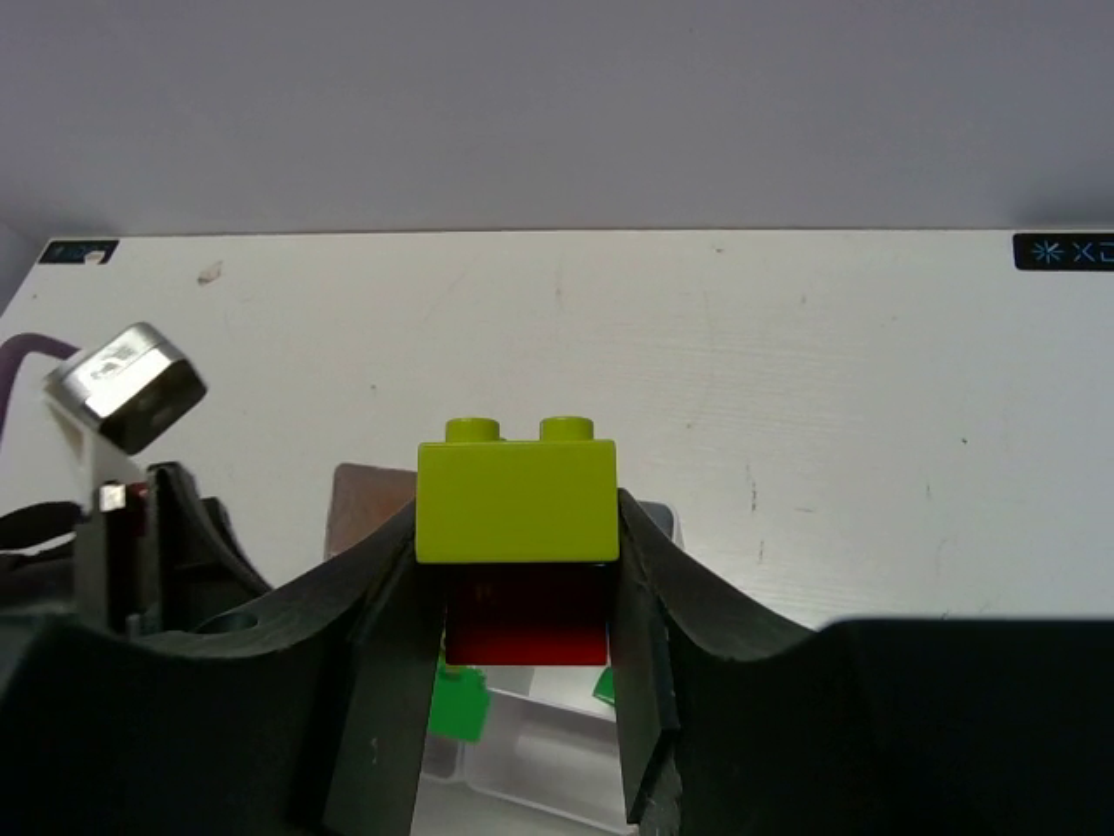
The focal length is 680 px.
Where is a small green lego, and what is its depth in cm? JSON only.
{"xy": [500, 500], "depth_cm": 10.7}
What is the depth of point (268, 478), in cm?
55.8
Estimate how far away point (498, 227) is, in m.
0.612
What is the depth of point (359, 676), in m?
0.078
